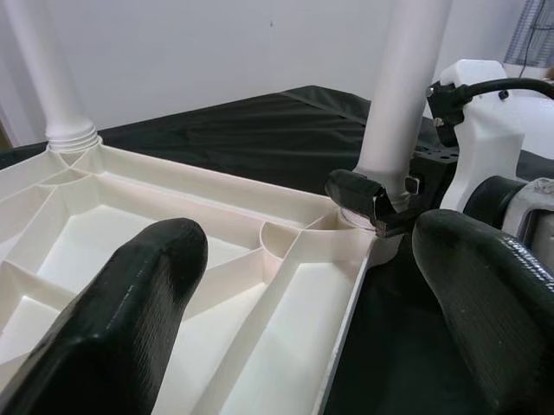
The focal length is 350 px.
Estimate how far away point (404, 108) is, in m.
0.241
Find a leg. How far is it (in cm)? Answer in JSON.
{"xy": [402, 95], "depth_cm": 23.9}
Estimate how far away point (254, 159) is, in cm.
45.0
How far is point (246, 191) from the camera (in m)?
0.334
